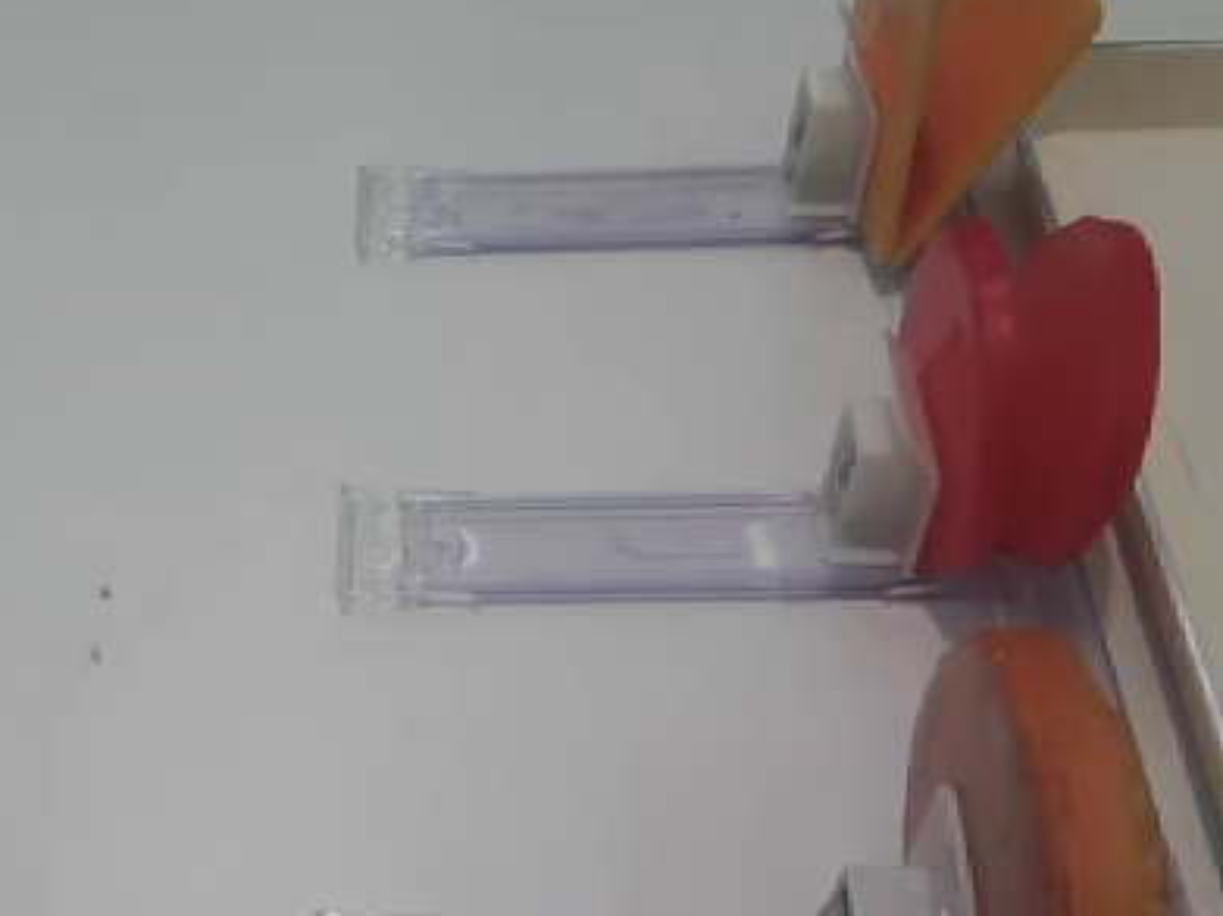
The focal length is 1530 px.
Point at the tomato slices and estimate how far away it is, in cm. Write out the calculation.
Pixel: (1036, 389)
Endpoints: (1027, 248), (1027, 567)
Apparent size = 567 - 248 = 319 px
True size ≈ 7.4 cm
Depth = focal length × true size / apparent size = 1530 × 7.4 / 319 = 35.5 cm
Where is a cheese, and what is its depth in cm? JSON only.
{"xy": [964, 60], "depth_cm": 41.9}
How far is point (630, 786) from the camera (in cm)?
36.4
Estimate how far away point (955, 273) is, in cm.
35.6
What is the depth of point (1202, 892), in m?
0.335
